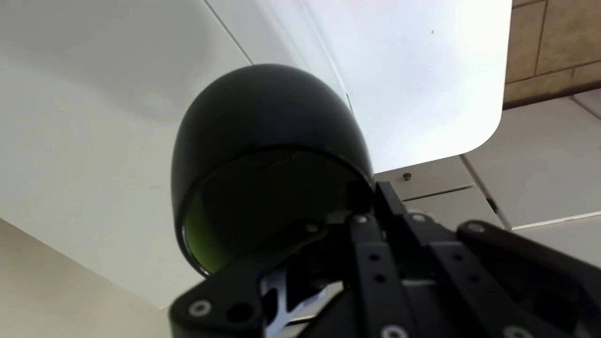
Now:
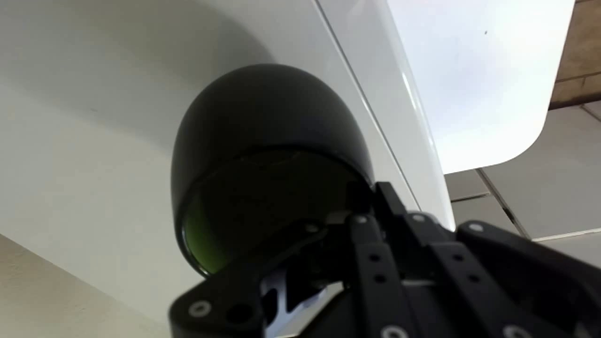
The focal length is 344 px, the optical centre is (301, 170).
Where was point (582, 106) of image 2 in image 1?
[572, 97]
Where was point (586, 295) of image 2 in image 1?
on the gripper
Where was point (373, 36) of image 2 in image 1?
[272, 46]
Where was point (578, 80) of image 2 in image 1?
[567, 71]
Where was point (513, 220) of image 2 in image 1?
[496, 210]
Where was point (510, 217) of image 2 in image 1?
[492, 206]
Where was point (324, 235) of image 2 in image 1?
on the gripper
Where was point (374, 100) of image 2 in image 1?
hidden
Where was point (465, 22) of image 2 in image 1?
[411, 24]
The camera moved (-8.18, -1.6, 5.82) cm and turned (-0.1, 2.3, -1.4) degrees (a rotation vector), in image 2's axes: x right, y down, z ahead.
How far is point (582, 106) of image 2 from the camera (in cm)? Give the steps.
In image 1: (572, 97)
Lens distortion: small
With the camera's turn undone = (572, 97) rotated by (0.1, -2.3, 1.4) degrees = (552, 105)
Parallax in x = 552 - 582 = -30 px
Pixels from centre = 552 - 301 = 251 px
Depth = (focal length × move right - pixels from centre × move ahead) / parallax = (344 × (-8.18) - 251 × 5.82) / (-30) = (-2813.92 - 1460.82) / (-30) = -4274.74 / (-30) = 142.5 cm
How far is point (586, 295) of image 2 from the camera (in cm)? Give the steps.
In image 1: it moves with the camera, so can't triangulate
Depth ≈ 9.1 cm
